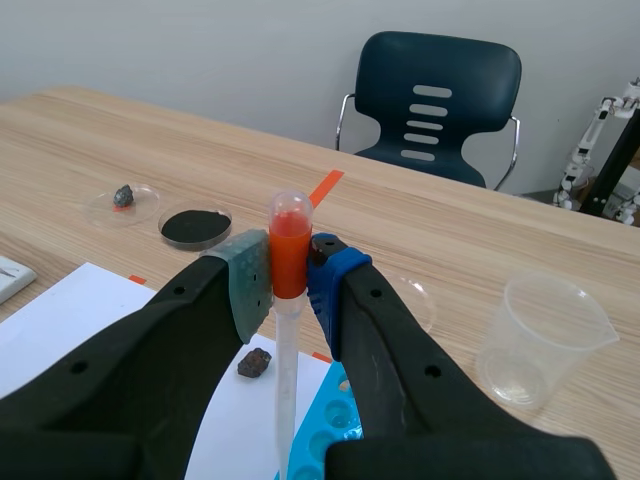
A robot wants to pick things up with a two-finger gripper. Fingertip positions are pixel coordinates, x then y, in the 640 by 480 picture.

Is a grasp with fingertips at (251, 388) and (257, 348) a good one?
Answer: Yes

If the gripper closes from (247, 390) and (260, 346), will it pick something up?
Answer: Yes

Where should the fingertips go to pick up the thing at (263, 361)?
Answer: [[248, 395], [260, 342]]

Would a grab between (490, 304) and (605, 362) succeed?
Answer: Yes

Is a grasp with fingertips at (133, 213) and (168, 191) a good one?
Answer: No

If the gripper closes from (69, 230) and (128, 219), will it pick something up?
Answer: No

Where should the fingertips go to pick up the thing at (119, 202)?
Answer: [[97, 205], [151, 196]]

